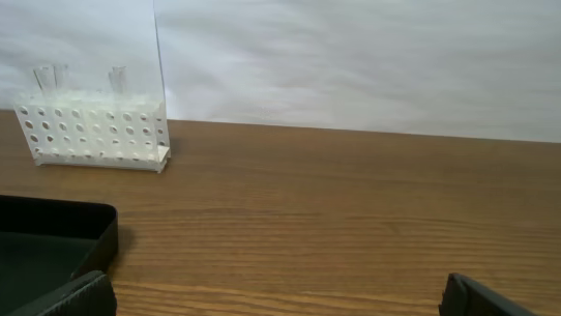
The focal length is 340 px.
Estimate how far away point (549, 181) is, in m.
0.503
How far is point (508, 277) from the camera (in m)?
0.337
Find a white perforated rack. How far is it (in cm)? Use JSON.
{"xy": [88, 128], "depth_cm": 43.8}
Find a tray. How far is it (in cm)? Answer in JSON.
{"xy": [26, 242], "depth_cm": 33.6}
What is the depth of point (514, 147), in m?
0.599
